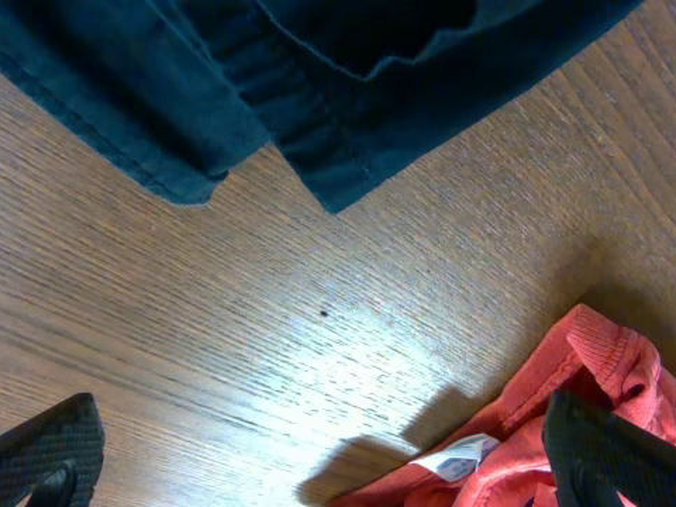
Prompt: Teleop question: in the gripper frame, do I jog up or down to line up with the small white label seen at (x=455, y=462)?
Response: Down.

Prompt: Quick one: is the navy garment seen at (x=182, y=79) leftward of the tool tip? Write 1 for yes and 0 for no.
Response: 1

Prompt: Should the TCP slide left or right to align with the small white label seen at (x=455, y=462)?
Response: Right.

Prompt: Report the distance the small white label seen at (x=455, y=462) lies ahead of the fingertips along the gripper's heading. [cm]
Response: 7.1 cm.

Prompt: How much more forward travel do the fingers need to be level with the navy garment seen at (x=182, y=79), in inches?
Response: 1.0 in.

